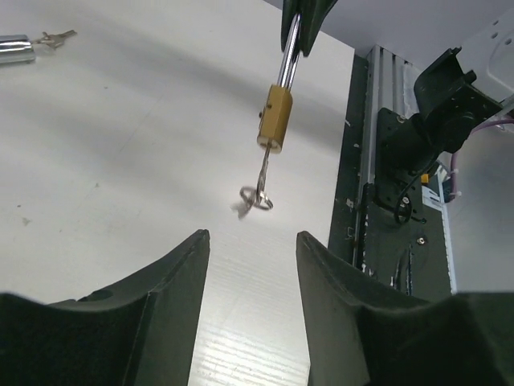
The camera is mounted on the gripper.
Q: Along the approach direction, how far must the gripper still advance to reach the key? Report lengths in cm.
A: 28 centimetres
Q: How far laterally do the gripper fingers have to travel to be aligned with the key? Report lengths in cm.
A: left: 23 centimetres
